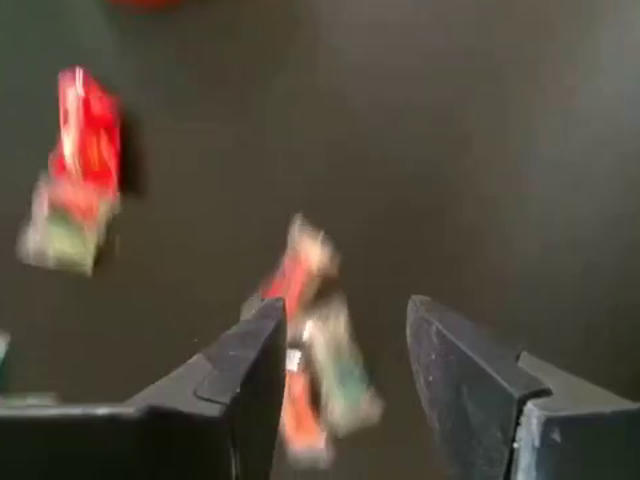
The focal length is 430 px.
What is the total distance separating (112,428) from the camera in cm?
3.4

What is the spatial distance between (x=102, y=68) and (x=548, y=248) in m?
0.324

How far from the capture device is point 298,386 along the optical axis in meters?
0.271

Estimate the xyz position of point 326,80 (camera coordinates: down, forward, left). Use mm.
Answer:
(-98, 267, -4)

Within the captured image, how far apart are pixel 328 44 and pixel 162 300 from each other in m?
0.205

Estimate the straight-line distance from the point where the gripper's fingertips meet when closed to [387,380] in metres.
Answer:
0.166

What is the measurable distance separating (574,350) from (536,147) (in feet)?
0.360

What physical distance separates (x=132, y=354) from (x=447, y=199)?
24.4 cm

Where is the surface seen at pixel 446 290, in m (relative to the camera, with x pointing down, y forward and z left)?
(0.029, 0.248, -0.072)

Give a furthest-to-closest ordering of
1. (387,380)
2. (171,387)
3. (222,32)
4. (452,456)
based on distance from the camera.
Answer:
1. (222,32)
2. (387,380)
3. (452,456)
4. (171,387)

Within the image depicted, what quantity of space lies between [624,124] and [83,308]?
0.369m

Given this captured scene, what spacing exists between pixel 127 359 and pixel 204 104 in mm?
192

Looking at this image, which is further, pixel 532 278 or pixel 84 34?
pixel 84 34

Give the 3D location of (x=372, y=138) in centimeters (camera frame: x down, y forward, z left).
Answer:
(-6.1, 25.9, -3.1)

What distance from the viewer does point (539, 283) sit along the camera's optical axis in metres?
0.234

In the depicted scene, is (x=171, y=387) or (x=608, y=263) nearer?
(x=171, y=387)

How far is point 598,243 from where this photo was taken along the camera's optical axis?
0.742ft

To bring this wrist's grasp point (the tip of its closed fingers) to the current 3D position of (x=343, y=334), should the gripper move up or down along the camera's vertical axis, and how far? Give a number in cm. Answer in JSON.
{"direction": "down", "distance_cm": 3.9}

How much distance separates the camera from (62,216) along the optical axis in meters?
0.323

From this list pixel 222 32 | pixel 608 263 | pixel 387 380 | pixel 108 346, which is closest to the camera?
pixel 608 263

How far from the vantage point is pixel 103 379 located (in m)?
0.321

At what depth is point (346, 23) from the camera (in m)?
0.263

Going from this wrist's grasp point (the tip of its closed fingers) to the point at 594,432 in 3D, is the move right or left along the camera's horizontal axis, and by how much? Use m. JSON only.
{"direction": "right", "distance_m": 0.021}

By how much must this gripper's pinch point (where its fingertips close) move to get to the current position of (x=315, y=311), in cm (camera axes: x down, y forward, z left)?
(2.6, 16.0, 1.2)

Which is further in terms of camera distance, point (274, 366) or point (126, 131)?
point (126, 131)

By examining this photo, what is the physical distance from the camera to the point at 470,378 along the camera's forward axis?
7.3 centimetres

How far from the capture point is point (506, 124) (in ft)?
0.781
